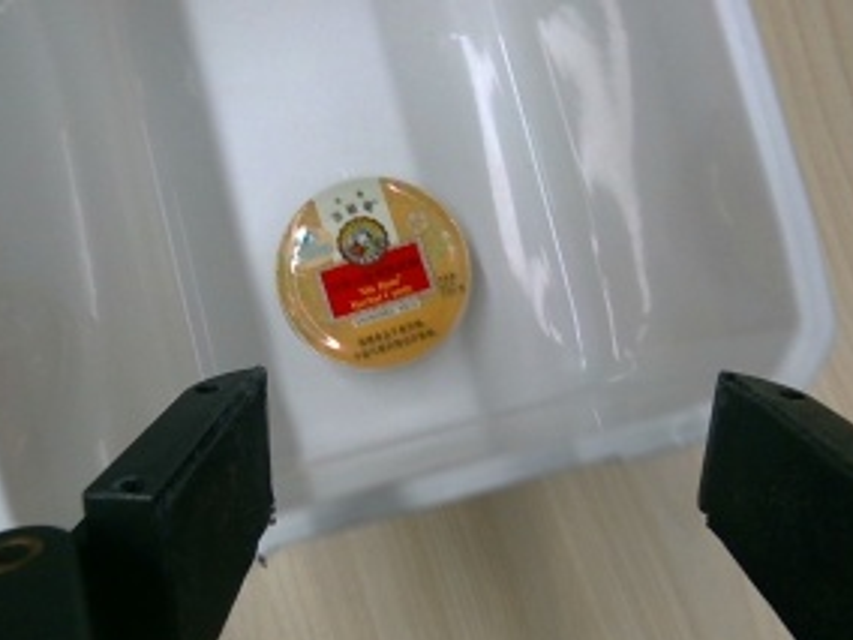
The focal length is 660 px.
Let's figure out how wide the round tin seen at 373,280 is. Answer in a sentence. Side to side, the width of the round tin seen at 373,280 is about 0.069 metres.
